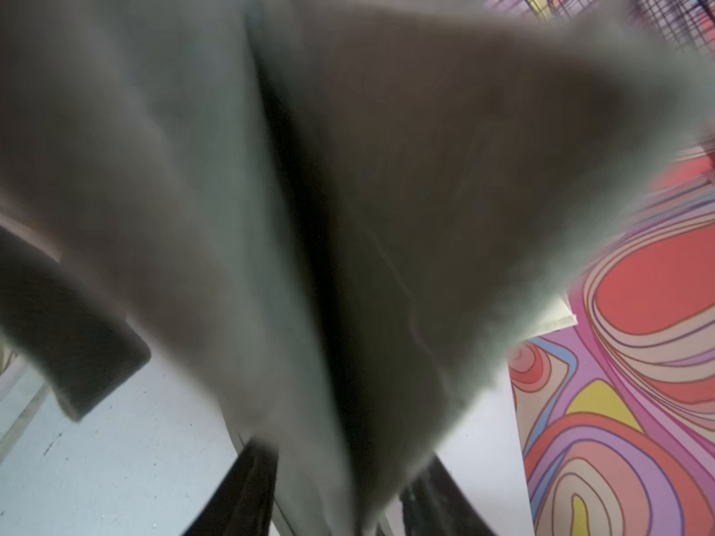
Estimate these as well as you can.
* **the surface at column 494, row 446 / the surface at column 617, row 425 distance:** 22 centimetres.
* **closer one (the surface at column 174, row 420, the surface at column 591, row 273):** The surface at column 174, row 420.
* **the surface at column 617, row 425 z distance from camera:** 59 centimetres.
